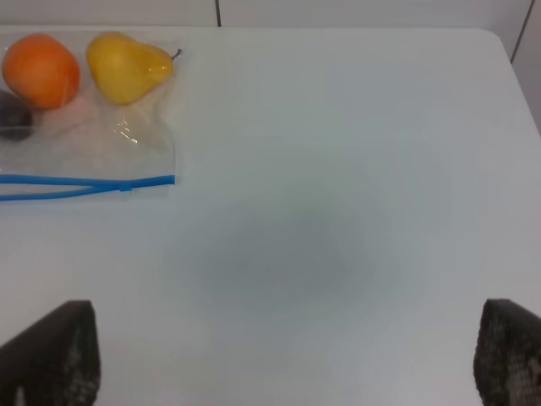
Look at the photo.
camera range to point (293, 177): 49.6 centimeters
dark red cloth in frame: NO
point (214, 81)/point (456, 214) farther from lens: Point (214, 81)
